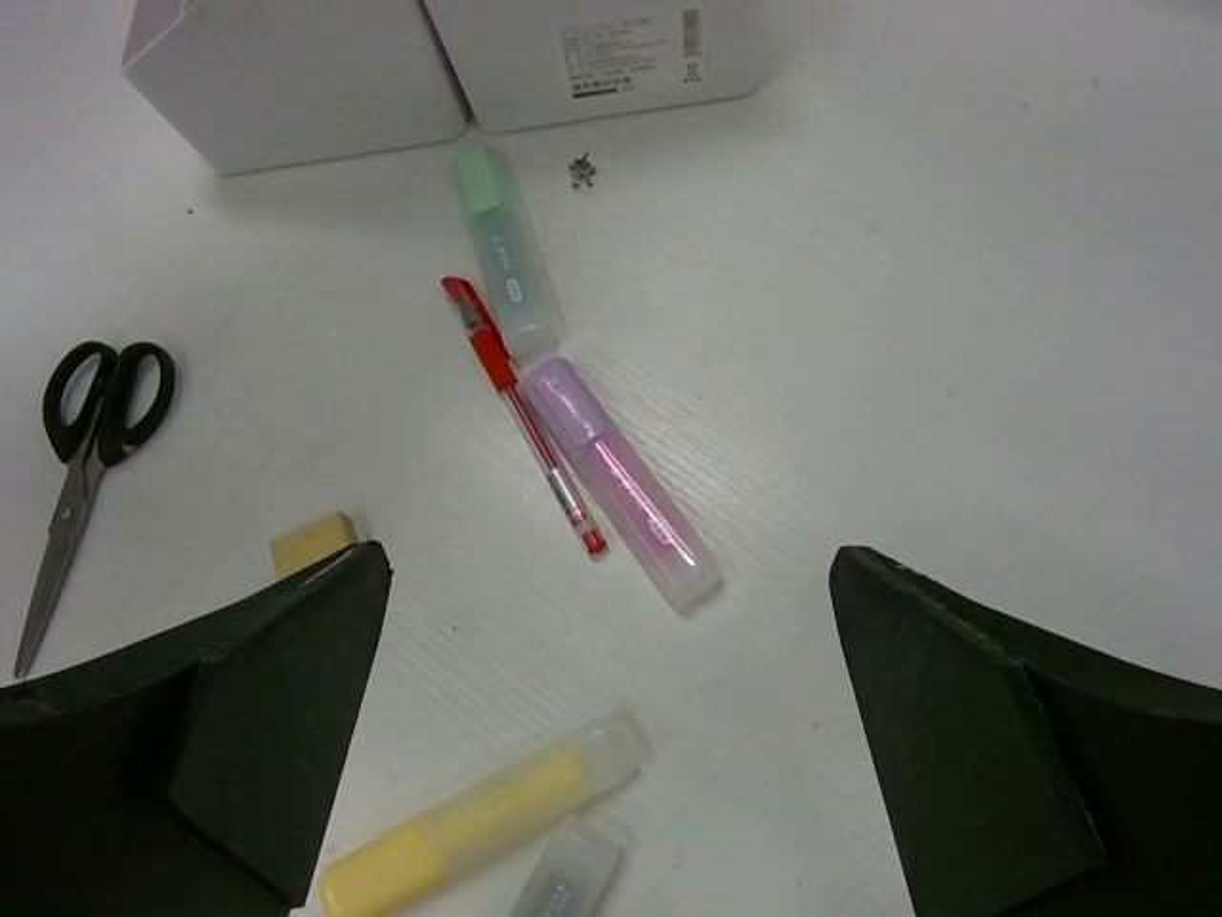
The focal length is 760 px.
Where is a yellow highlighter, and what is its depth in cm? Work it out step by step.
Pixel: (478, 812)
Opposite edges: (465, 791), (501, 856)
Apparent size = √((501 - 465)² + (856 - 791)²) = 74 px
Actual size ≈ 2.5 cm
Depth = focal length · actual size / apparent size = 760 · 2.5 / 74 = 25.7 cm
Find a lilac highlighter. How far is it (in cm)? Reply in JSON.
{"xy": [623, 488], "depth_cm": 29.7}
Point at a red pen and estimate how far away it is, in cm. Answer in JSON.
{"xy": [526, 411], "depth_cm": 32.3}
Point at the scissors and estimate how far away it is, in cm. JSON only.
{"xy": [86, 459], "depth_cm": 34.7}
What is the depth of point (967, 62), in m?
0.36
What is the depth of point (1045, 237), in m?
0.32
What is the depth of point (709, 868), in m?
0.26
